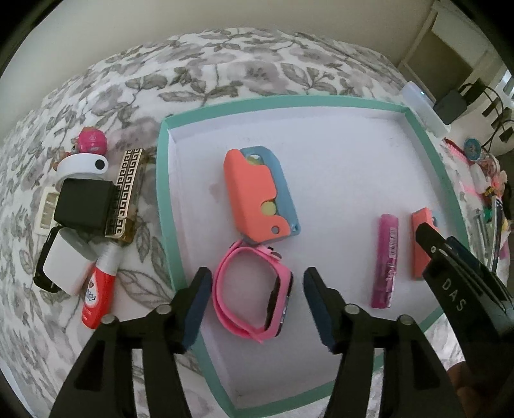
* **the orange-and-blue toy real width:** 4.1 cm.
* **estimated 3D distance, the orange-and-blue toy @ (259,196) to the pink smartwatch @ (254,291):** 6.5 cm.
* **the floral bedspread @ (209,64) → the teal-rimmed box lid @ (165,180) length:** 19.1 cm.
